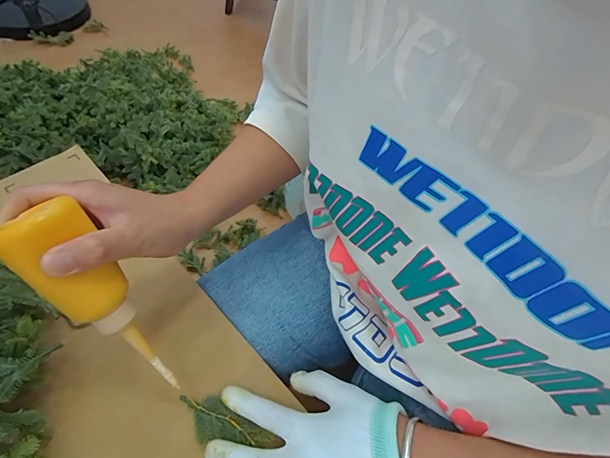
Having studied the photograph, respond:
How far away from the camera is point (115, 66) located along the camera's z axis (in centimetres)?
114.5

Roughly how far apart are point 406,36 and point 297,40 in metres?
0.14

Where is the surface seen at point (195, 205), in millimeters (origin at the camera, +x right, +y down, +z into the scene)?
(-95, -21, 307)

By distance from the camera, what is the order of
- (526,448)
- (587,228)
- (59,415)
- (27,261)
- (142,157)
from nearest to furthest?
(587,228) < (27,261) < (526,448) < (59,415) < (142,157)

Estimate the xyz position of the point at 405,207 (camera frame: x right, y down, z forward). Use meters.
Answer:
(0.069, -0.015, 0.251)

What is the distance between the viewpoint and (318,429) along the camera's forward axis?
295 millimetres

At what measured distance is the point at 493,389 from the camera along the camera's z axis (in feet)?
0.85

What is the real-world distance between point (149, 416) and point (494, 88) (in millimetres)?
361

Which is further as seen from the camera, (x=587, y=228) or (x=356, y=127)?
(x=356, y=127)

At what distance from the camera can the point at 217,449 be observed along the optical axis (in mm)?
291

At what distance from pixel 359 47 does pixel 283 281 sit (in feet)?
0.79

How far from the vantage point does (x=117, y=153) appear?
824 mm

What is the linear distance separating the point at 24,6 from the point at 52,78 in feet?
1.97

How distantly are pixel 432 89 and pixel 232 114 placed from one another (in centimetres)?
96.3

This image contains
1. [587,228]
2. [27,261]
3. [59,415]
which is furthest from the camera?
[59,415]

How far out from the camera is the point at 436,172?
227mm

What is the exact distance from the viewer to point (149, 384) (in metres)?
0.33

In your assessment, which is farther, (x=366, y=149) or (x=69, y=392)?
(x=69, y=392)

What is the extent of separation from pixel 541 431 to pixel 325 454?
154mm

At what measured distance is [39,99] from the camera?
2.771 ft

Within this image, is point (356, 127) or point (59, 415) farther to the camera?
point (59, 415)

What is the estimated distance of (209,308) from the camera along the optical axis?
38.5cm

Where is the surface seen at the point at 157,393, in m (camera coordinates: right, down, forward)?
(-0.139, 0.154, 0.328)
